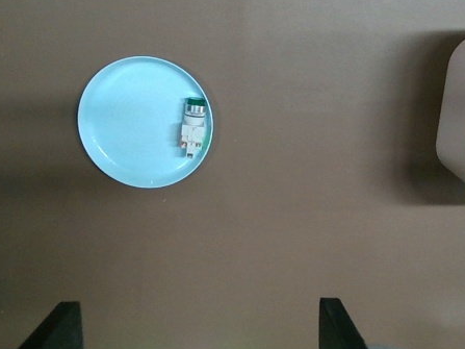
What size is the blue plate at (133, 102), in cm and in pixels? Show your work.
Physical span ~ 18.5 cm
Edge pixels: (78, 122), (212, 122)
Span in pixels = 212 - 78 = 134 px
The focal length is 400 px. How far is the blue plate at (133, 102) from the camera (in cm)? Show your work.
Distance = focal length * physical span / span in pixels = 400 * 18.5 / 134 = 55.2 cm
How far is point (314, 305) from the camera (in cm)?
67.0
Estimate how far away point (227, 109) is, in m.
0.569
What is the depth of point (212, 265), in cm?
64.3
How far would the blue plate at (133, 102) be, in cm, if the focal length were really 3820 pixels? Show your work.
Distance = focal length * physical span / span in pixels = 3820 * 18.5 / 134 = 527.4 cm
